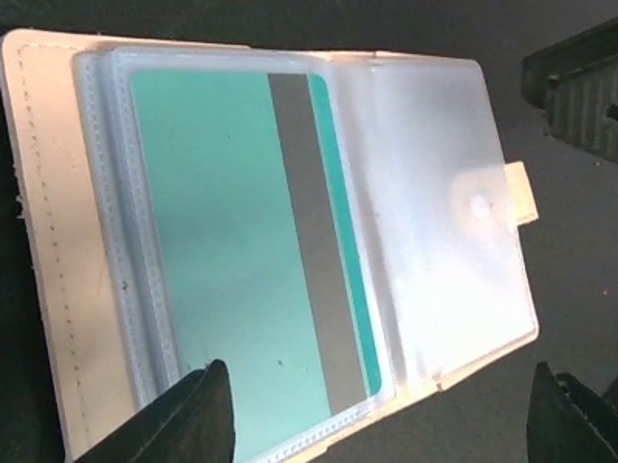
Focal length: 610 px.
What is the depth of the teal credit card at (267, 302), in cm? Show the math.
Actual size ≈ 8.6 cm
Endpoints: (226, 71), (292, 437)
Apparent size = √((292 − 226)² + (437 − 71)²) = 372 px
Depth = focal length × actual size / apparent size = 610 × 8.6 / 372 = 14.1 cm
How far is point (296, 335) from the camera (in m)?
0.145
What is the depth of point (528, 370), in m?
0.224
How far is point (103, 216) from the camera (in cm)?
12.1
